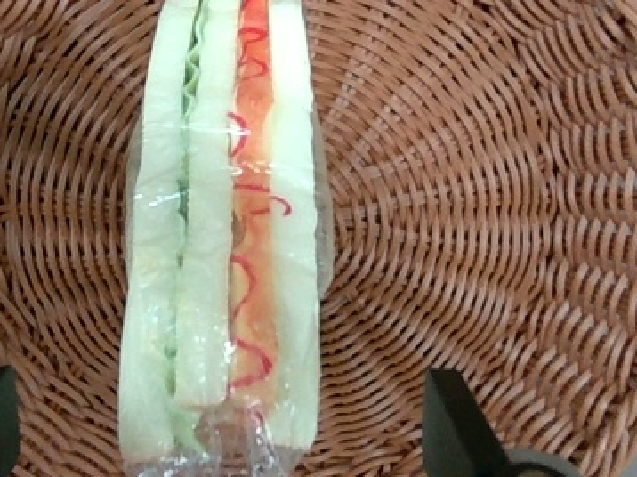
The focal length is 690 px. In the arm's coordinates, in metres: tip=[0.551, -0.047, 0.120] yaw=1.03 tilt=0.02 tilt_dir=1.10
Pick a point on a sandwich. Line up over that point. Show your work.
Sandwich: at (221, 237)
Where the gripper would land: (225, 379)
Error right in the picture ≈ -0.002 m
Error up in the picture ≈ 0.029 m
Picture right, in the arm's axes = (cos(yaw), sin(yaw)) = (cos(1.03), sin(1.03)) = (0.515, 0.857)
Picture up, in the arm's axes = (-sin(yaw), cos(yaw)) = (-0.857, 0.515)
Move = error right * picture right + error up * picture up = -0.002 * (0.515, 0.857) + 0.029 * (-0.857, 0.515) = (-0.026, 0.013) m
New position = tip + move = (0.551, -0.047) + (-0.026, 0.013) = (0.525, -0.034) m
Length of the move = sqrt((-0.026)^2 + 0.013^2) = 0.029 m
Already lined up (within 0.02 m)? 0.029 >= 0.02, so no
